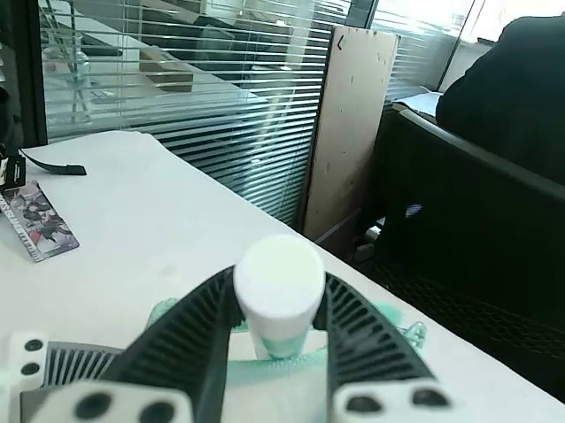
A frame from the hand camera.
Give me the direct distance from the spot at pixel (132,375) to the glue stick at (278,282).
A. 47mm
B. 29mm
A. 47mm
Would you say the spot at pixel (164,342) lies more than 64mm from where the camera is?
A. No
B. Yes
B. Yes
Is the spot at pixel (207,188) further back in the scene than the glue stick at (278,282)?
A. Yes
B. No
A. Yes
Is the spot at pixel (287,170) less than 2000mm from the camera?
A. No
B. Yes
B. Yes
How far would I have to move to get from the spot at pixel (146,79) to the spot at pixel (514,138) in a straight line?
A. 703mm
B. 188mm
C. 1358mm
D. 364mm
A. 703mm
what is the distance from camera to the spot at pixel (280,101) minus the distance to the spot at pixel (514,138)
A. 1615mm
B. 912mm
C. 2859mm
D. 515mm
D. 515mm
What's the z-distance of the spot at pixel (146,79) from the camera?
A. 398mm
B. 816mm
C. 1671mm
B. 816mm
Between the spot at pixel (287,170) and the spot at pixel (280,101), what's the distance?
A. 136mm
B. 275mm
B. 275mm
